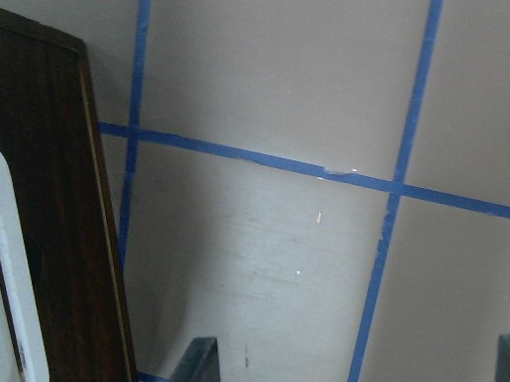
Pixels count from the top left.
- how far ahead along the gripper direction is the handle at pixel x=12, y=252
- about 10.7 cm
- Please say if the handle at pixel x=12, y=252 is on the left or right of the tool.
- left
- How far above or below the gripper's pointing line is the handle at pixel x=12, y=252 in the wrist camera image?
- 0.6 cm up
